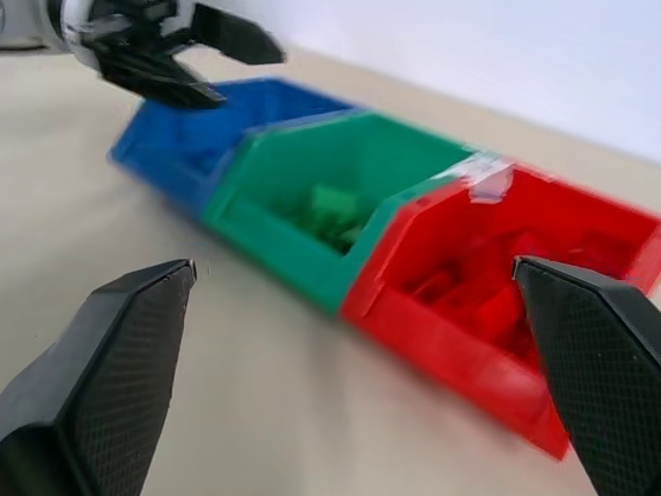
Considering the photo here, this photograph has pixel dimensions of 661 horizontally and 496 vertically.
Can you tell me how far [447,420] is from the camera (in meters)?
0.23

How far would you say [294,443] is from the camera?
21.4cm

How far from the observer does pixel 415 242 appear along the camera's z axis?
0.856 ft

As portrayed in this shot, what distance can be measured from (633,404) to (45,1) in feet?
1.21

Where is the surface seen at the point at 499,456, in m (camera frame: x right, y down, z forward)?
(0.077, 0.095, 0.214)

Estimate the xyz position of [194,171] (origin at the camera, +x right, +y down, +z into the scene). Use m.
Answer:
(-0.093, -0.053, 0.321)

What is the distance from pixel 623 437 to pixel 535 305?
0.100ft

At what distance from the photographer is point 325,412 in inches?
8.96

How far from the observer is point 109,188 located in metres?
0.40

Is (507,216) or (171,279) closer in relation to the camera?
(171,279)

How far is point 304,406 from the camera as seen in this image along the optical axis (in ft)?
0.75

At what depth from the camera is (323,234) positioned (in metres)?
0.33

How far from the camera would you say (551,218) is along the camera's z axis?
0.32m

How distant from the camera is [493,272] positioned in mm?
278

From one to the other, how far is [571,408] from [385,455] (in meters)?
0.15

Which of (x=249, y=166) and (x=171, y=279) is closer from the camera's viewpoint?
(x=171, y=279)

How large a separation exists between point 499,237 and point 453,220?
49 millimetres

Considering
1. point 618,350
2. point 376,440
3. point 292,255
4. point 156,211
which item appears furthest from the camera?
point 156,211

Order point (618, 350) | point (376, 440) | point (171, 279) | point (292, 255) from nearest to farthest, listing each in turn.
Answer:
point (618, 350) < point (171, 279) < point (376, 440) < point (292, 255)

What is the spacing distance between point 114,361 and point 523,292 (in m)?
0.08

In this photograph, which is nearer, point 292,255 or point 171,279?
point 171,279

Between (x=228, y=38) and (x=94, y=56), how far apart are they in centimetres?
9.2

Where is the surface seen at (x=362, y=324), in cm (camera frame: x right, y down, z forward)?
(1.7, 3.9, 24.5)
